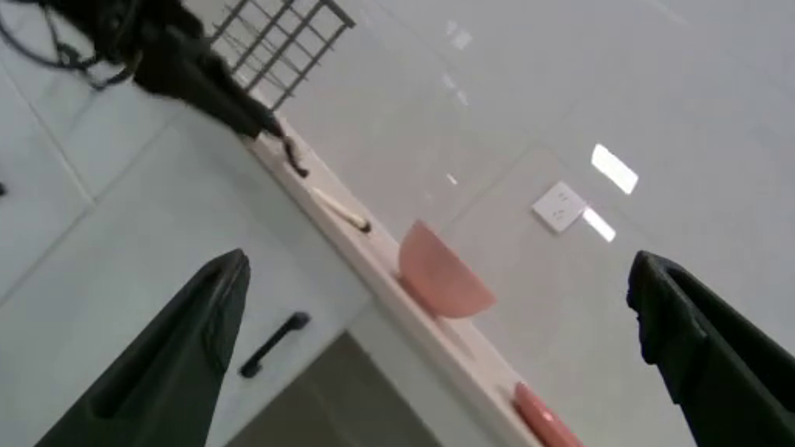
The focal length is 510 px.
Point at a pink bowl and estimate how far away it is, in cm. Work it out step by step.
Pixel: (438, 279)
Opposite edges: (403, 244), (473, 314)
Apparent size = sqrt((473 - 403)^2 + (314 - 244)^2) = 99 px
Real size: about 12.5 cm
Depth = focal length * real size / apparent size = 510 * 12.5 / 99 = 64.4 cm
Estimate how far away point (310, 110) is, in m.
1.377
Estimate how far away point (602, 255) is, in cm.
107.1
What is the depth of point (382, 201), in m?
1.264
